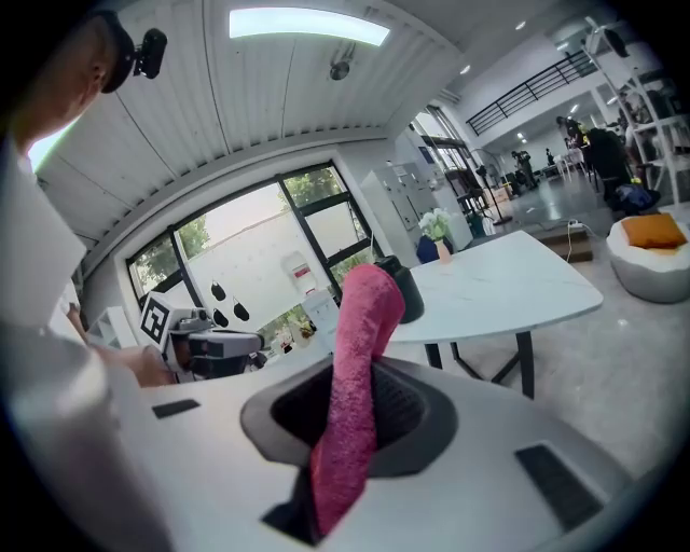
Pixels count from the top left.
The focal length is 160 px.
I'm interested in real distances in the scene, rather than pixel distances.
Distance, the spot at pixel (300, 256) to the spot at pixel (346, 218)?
roughly 117.9 cm
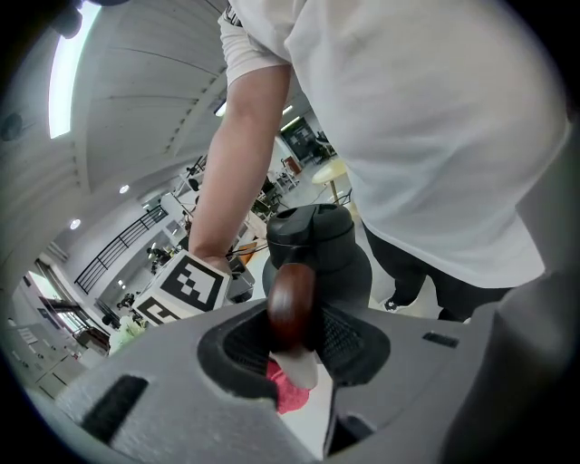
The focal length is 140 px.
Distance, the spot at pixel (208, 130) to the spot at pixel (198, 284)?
roughly 426.5 cm
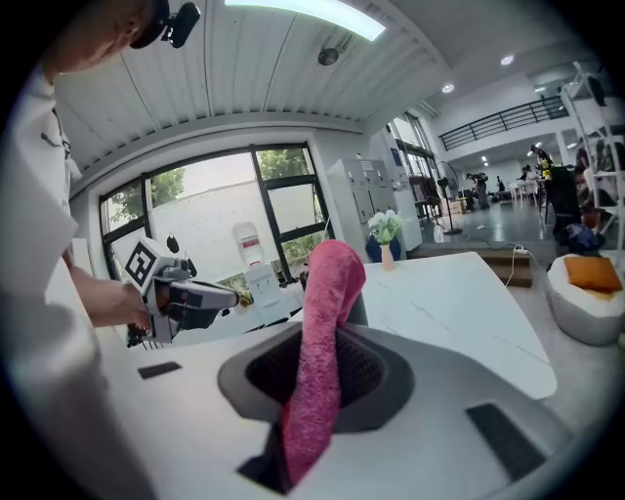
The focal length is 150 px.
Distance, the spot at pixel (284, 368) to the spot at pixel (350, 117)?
roughly 340.5 cm
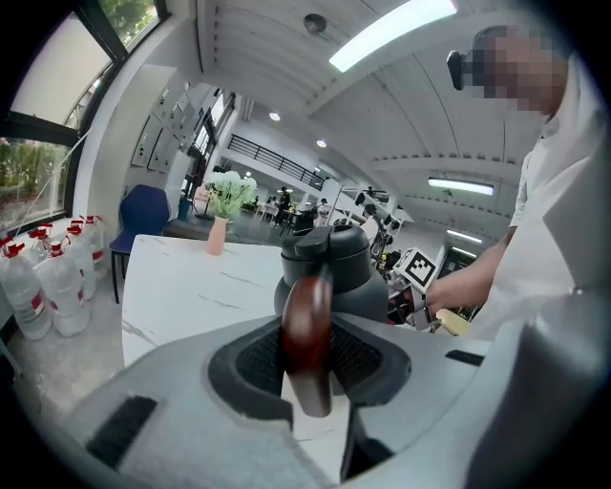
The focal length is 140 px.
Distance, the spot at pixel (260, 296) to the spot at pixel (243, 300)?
roughly 4.8 cm
